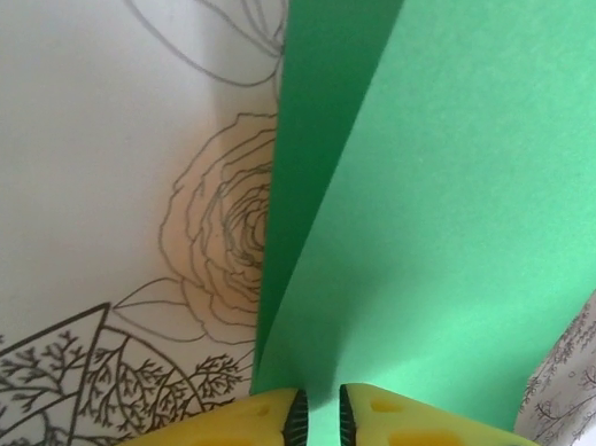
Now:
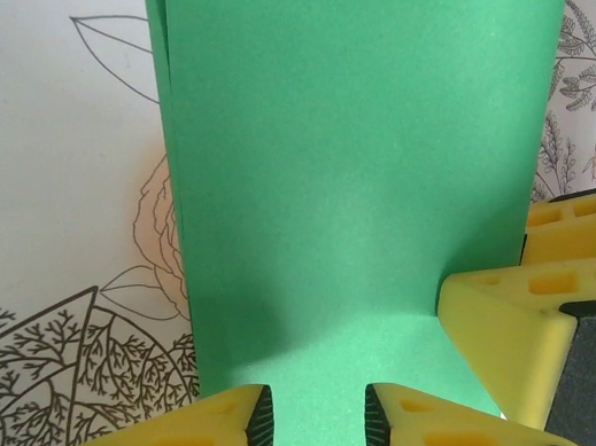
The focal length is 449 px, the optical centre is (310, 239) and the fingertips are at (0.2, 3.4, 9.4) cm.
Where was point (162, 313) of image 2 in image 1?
[186, 334]
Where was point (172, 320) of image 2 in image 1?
[197, 341]
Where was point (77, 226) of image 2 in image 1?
[90, 228]
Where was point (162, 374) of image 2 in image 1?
[179, 402]
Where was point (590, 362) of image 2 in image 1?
out of view
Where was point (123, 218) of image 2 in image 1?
[148, 219]
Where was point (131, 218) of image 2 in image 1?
[158, 219]
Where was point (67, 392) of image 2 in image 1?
[65, 425]
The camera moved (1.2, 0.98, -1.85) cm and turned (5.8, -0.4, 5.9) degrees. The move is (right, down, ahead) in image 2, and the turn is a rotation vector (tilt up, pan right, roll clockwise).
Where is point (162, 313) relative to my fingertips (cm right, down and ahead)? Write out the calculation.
In image 1: (186, 334)
Lens distortion: small
Without the rotation = (186, 334) rotated by (-5.8, 0.4, -5.9) degrees = (199, 395)
Disparity in y = 395 - 313 = 82 px
Pixels from centre = 395 - 239 = 156 px
Depth = (focal length * move down - pixels from centre * move ahead) / disparity = (449 * 0.98 - 156 * (-1.85)) / 82 = (440.02 - (-288.6)) / 82 = 728.62 / 82 = 8.9 cm
Right of the camera = (x - centre x) * depth / focal length = (162 - 310) * 8.9 / 449 = -2.9 cm
Down from the camera = (y - centre y) * depth / focal length = (313 - 239) * 8.9 / 449 = 1.5 cm
Offset = (right, down, depth) - fingertips = (-2.9, 1.5, 8.9) - (0.2, 3.4, 9.4) = (-3.1, -1.9, -0.5) cm
Between the fingers? no
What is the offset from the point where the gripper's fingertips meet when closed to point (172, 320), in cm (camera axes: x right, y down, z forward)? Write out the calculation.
In image 1: (197, 341)
Lens distortion: small
Without the rotation = (197, 341) rotated by (-5.8, 0.4, -5.9) degrees = (211, 401)
Disparity in y = 401 - 320 = 81 px
Pixels from centre = 401 - 239 = 162 px
Depth = (focal length * move down - pixels from centre * move ahead) / disparity = (449 * 0.98 - 162 * (-1.85)) / 81 = (440.02 - (-299.7)) / 81 = 739.72 / 81 = 9.1 cm
Right of the camera = (x - centre x) * depth / focal length = (172 - 310) * 9.1 / 449 = -2.8 cm
Down from the camera = (y - centre y) * depth / focal length = (320 - 239) * 9.1 / 449 = 1.6 cm
Offset = (right, down, depth) - fingertips = (-2.8, 1.6, 9.1) - (0.2, 3.4, 9.4) = (-3.0, -1.8, -0.3) cm
Between the fingers? maybe
